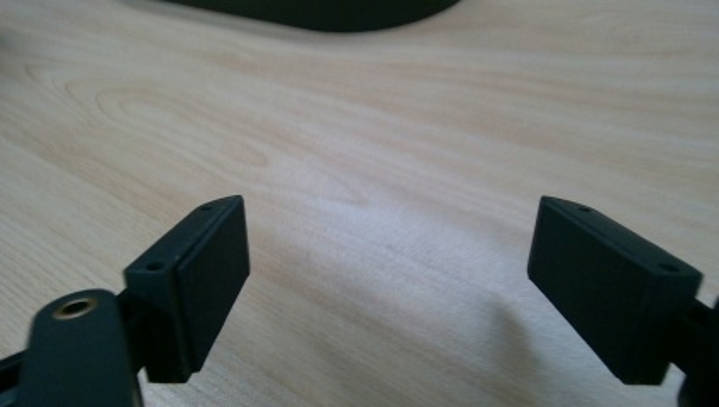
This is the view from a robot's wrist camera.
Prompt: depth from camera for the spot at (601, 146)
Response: Around 144 millimetres.

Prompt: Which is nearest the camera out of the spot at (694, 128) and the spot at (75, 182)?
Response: The spot at (694, 128) is nearer.

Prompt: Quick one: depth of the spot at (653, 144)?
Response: It's 142 millimetres away.

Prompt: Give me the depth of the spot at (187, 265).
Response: I'd say 66 millimetres.

